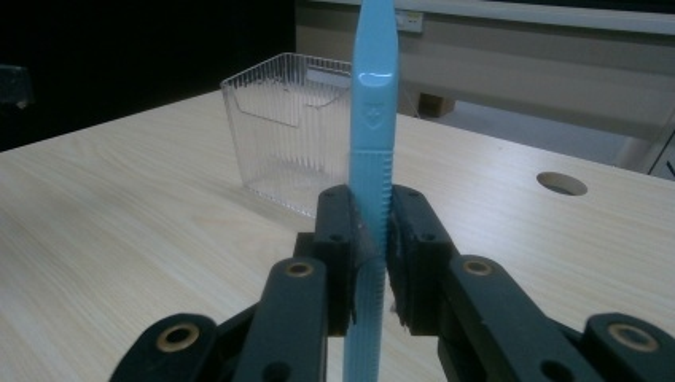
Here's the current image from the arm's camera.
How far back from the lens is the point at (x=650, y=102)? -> approx. 1191 millimeters
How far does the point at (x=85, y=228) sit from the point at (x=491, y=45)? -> approx. 1510 millimeters
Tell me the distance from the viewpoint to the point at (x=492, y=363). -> approx. 51 millimeters
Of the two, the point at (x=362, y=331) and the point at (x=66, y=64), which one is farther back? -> the point at (x=66, y=64)
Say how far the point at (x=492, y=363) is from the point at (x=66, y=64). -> approx. 1121 millimeters
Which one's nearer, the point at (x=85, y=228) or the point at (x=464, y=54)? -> the point at (x=85, y=228)
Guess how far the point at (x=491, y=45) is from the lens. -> approx. 1387 millimeters
